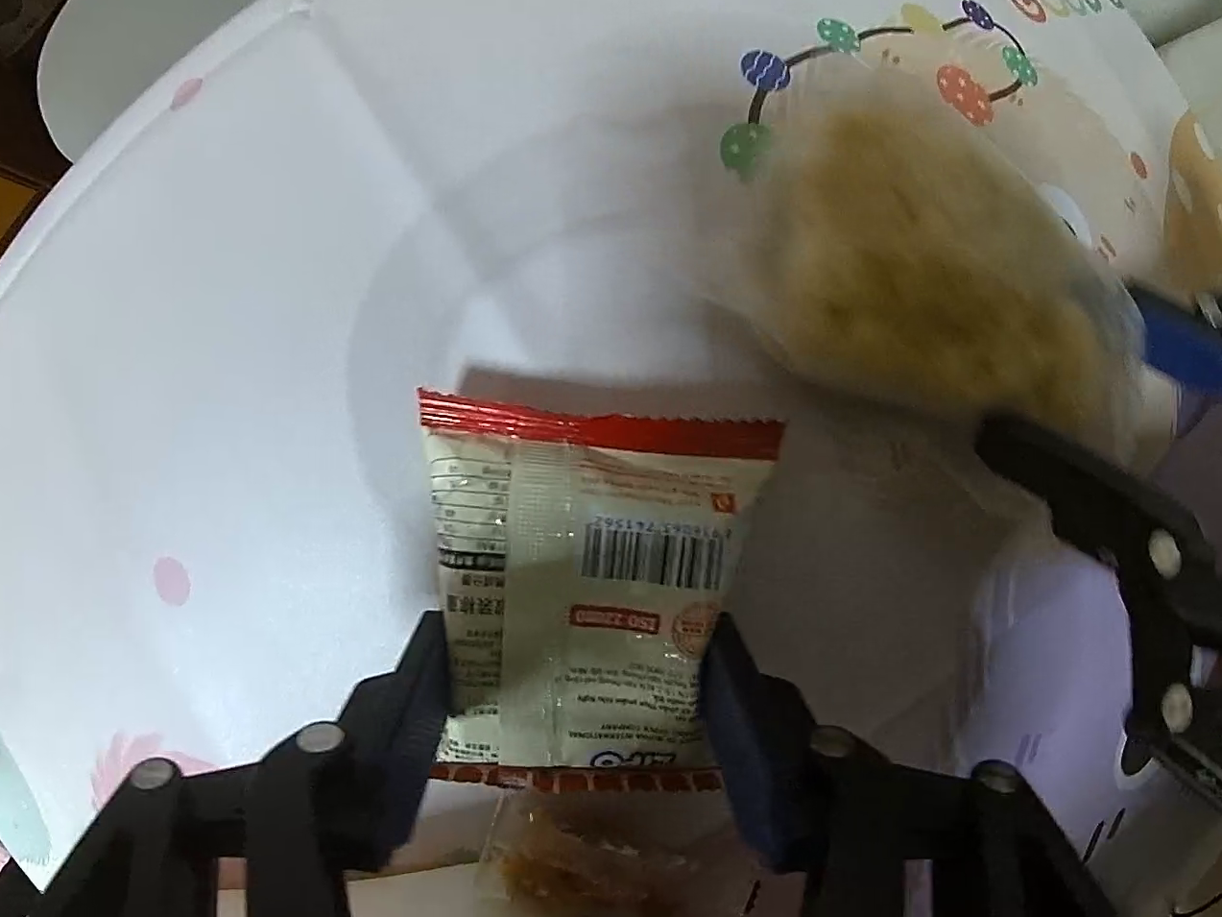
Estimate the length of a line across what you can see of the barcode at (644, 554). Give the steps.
Physical span ~ 2.5 cm
Endpoints: (583, 547), (723, 563)
Span in the image = sqrt((723 - 583)**2 + (563 - 547)**2) = 141 px
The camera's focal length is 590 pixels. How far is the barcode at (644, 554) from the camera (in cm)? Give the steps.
Depth = focal length * physical span / span in the image = 590 * 2.5 / 141 = 10.5 cm
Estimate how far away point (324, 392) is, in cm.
11.9
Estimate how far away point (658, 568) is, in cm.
10.2
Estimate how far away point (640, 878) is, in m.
0.119
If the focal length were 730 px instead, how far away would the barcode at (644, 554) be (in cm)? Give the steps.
Depth = focal length * physical span / span in the image = 730 * 2.5 / 141 = 12.9 cm
